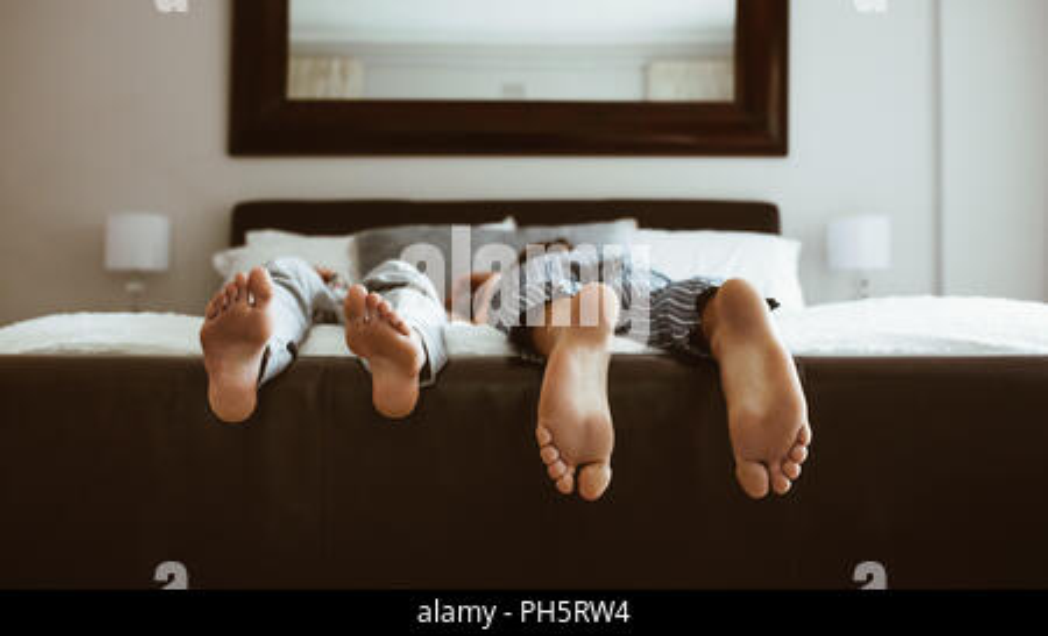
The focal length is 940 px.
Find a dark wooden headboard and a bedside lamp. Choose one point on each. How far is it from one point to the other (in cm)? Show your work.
Dark wooden headboard: pixel (497, 208), depth ≈ 342.6 cm
Bedside lamp: pixel (136, 248), depth ≈ 329.0 cm
Gap across the image ≈ 126.6 cm
Depth gap = 342.6 − 329.0 = 13.6 cm
Distance = √(gap across the image² + depth gap²) = √(126.6² + 13.6²) = 127.3 cm
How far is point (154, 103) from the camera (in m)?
3.60
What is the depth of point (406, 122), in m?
3.55
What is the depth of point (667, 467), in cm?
165.0
